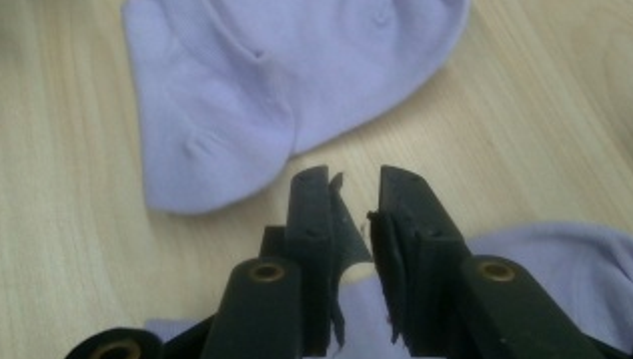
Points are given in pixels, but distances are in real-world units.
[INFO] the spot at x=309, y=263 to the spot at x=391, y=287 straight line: 1.9 cm
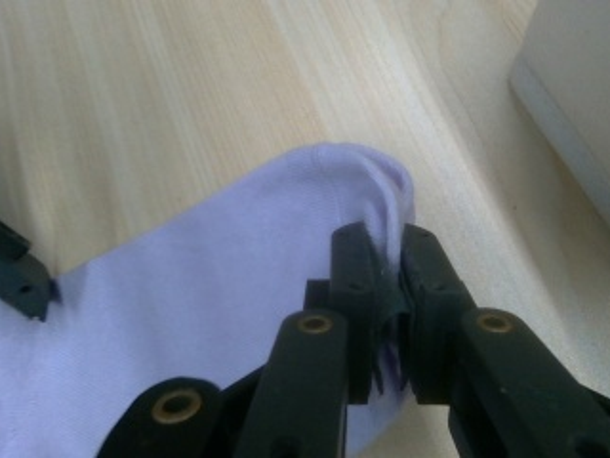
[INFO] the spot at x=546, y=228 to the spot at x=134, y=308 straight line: 13.3 cm
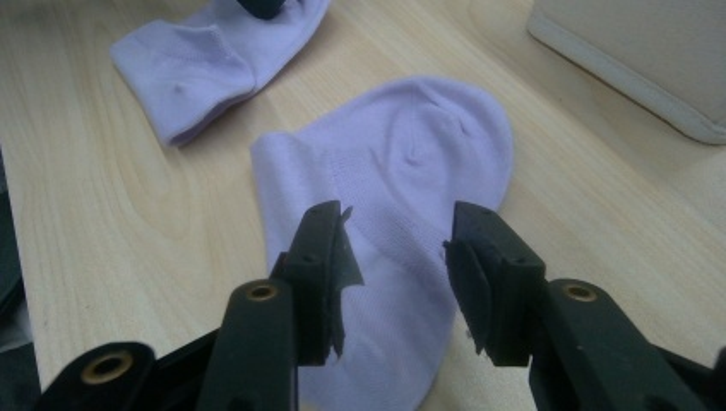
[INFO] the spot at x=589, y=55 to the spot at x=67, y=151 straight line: 25.5 cm
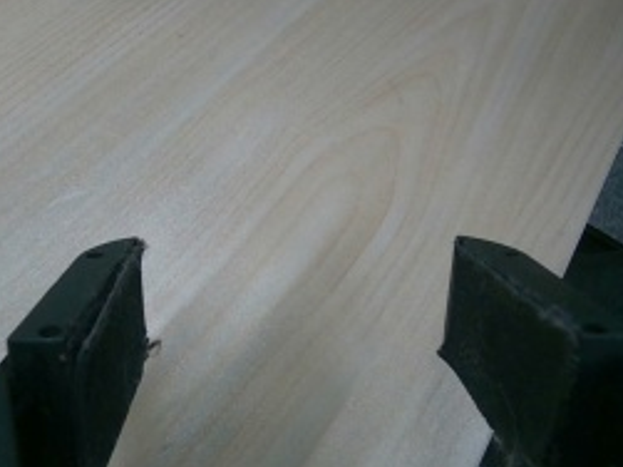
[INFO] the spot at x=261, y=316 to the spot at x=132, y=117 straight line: 6.7 cm
